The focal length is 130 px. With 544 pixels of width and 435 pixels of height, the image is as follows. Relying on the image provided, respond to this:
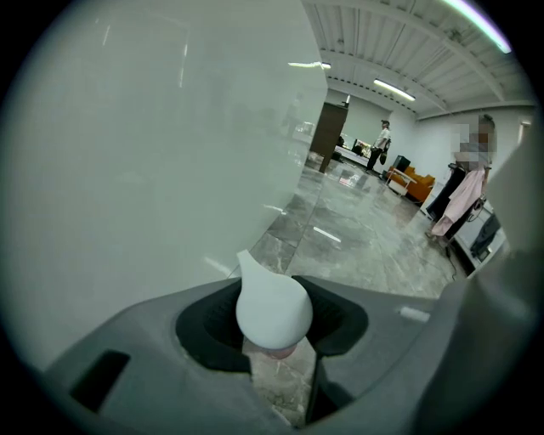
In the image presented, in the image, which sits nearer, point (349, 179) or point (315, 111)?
point (315, 111)

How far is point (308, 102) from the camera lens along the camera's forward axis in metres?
0.28

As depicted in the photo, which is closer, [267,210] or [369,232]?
[267,210]

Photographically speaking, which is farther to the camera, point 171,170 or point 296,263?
point 296,263

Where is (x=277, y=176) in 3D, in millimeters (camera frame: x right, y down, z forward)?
(14, -95, 324)

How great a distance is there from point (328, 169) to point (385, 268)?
1597 millimetres

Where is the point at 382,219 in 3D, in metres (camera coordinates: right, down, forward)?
(0.864, 0.053, 0.812)

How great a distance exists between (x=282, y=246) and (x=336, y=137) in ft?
4.42

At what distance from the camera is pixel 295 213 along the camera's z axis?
613mm

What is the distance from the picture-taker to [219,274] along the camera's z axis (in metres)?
0.26

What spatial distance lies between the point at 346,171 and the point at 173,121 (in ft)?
8.52

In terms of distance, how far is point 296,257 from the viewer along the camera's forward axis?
40.7cm

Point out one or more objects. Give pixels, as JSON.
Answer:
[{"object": "bathtub wall", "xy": [127, 170]}, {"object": "bottle", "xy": [273, 307]}]

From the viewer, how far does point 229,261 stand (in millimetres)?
275

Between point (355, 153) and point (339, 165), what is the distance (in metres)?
2.95

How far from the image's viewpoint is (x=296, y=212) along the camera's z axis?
2.042ft

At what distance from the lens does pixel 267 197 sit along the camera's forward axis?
1.068ft

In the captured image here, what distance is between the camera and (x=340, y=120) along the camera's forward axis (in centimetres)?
105.8
